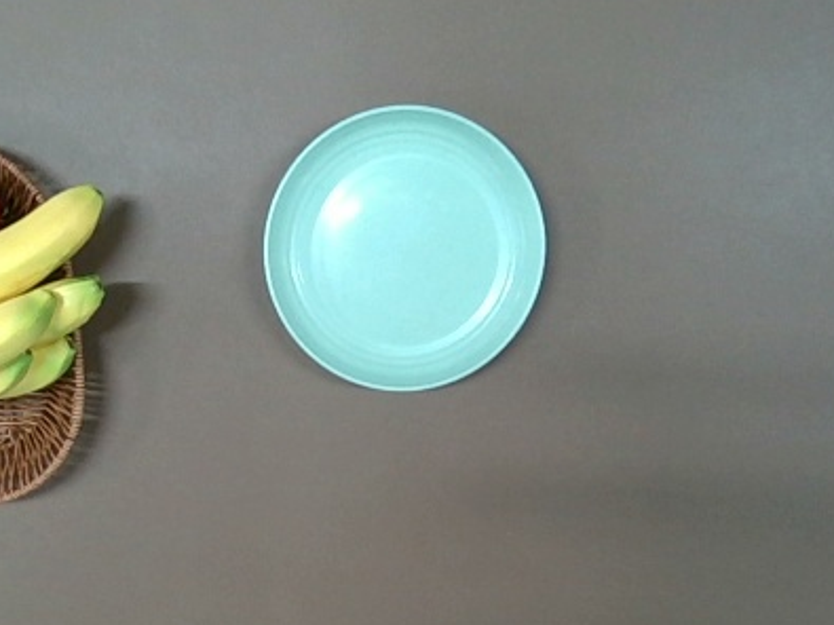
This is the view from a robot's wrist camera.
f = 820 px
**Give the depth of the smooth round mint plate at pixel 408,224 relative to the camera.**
59.3 cm or so.

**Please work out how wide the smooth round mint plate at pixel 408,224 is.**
19.8 cm

